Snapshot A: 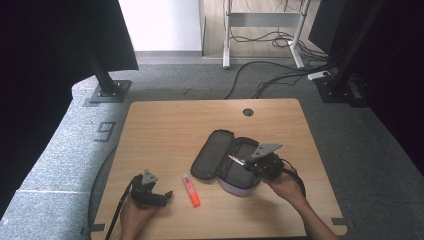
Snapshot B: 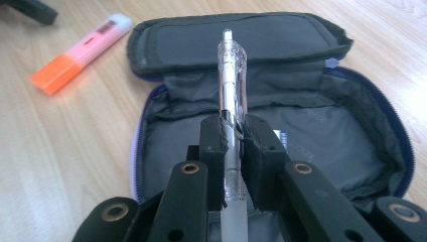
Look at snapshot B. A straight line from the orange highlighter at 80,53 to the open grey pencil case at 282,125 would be 21 cm long.
